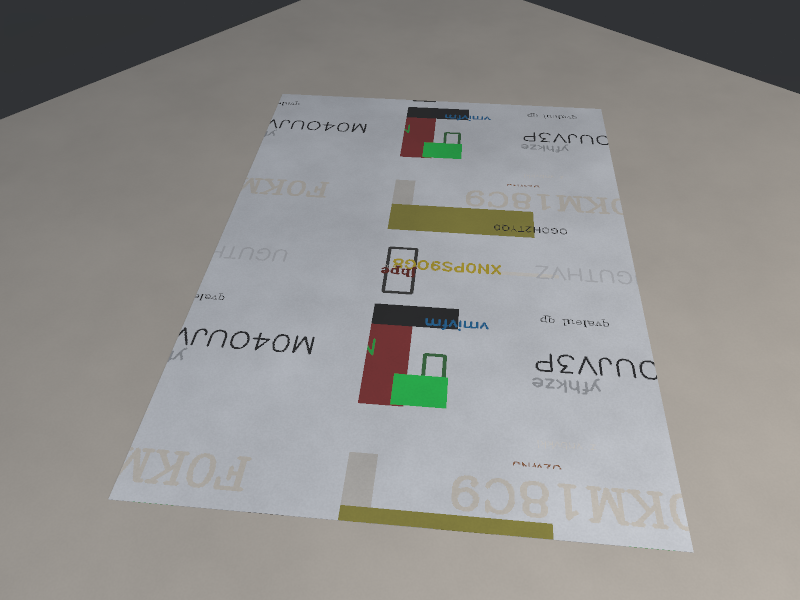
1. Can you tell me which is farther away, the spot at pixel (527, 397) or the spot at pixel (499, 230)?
the spot at pixel (499, 230)
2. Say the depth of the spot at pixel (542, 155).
The spot at pixel (542, 155) sits about 40.7 centimetres away.
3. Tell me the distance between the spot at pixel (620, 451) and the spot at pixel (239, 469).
About 14.7 centimetres apart.
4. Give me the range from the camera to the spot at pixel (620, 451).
The camera is 26.6 centimetres from the spot at pixel (620, 451).
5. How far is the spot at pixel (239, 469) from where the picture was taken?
Around 26.0 centimetres.
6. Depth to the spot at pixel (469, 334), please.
30.8 centimetres or so.
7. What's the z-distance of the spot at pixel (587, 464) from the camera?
26.2 centimetres from the camera.
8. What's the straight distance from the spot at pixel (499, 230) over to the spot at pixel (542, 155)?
~7.6 centimetres
